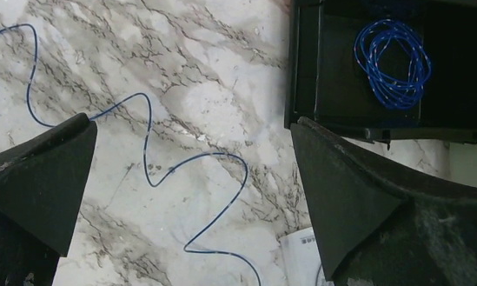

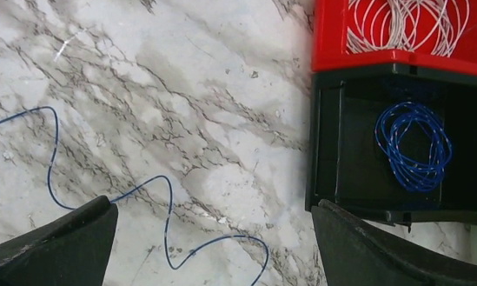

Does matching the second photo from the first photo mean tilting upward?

Yes.

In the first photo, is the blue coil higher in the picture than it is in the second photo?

Yes.

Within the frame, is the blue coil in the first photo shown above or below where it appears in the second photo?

Above.

